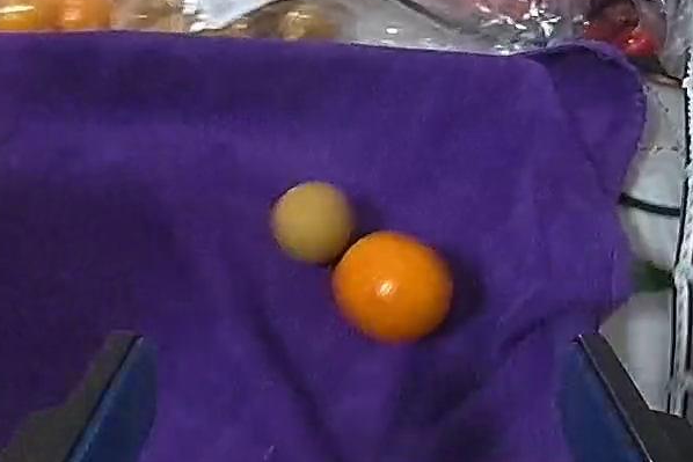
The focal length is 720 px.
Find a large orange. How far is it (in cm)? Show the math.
Position in the image: (391, 283)
Edges: (345, 251), (441, 323)
Apparent size = √((441 − 345)² + (323 − 251)²) = 120 px
Real size ≈ 3.6 cm
Distance from the camera = focal length × real size / apparent size = 720 × 3.6 / 120 = 21.6 cm
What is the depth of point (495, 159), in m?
0.257
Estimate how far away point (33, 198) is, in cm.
26.2
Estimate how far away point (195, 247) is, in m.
0.244
